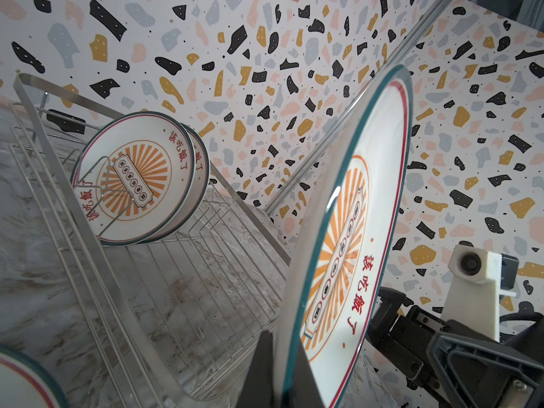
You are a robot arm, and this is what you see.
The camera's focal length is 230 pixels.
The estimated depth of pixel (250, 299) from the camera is 18 inches.
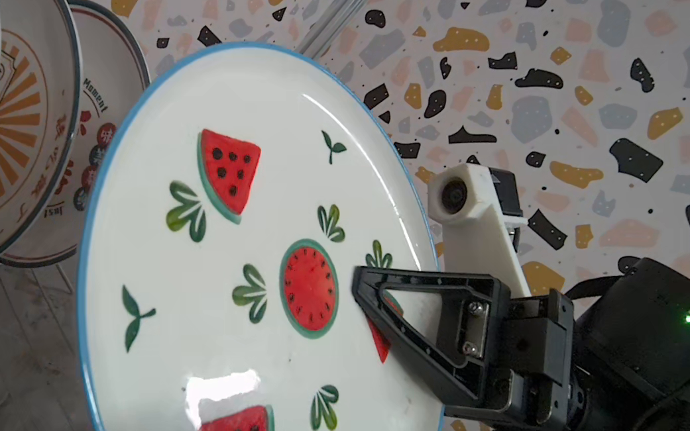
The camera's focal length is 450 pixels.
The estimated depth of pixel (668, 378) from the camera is 11 inches.
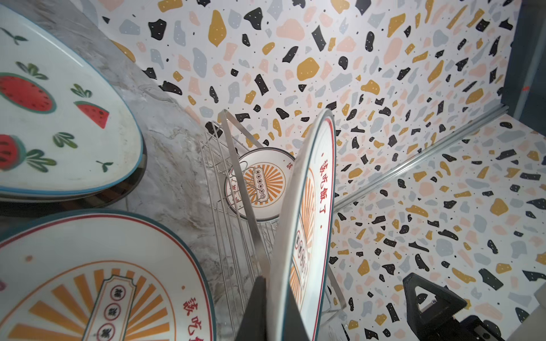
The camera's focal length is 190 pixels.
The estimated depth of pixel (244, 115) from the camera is 23 inches.
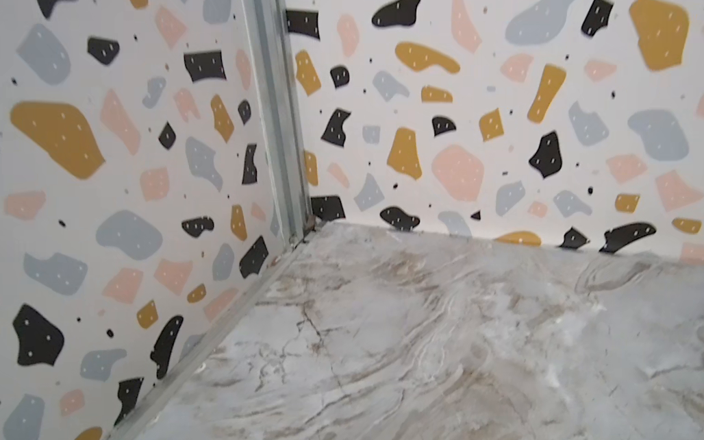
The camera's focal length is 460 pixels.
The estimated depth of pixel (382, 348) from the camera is 14 inches.
